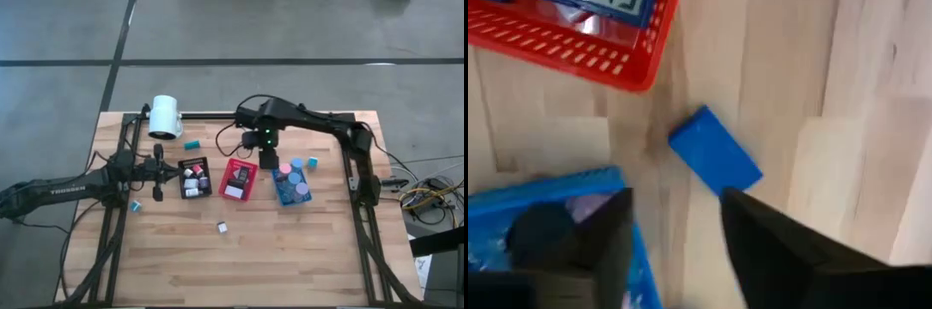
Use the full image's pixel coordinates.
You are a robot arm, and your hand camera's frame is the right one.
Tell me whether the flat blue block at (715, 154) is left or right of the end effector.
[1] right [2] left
1
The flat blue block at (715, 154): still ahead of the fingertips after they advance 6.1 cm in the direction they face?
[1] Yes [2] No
1
